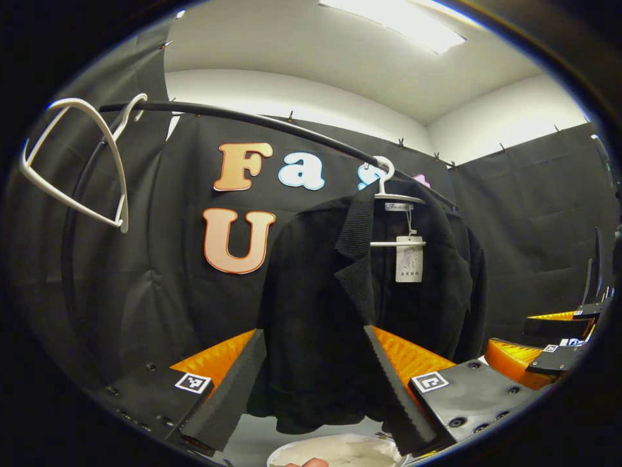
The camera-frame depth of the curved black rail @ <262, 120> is 250 millimetres.
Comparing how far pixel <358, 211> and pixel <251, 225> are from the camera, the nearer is pixel <358, 211>.
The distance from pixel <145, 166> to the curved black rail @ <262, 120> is 837 millimetres.
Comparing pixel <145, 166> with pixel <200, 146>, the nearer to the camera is pixel <145, 166>.
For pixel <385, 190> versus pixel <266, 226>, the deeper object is pixel <266, 226>.
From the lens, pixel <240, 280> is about 793 millimetres away.
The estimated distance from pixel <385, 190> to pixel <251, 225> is 610 millimetres.
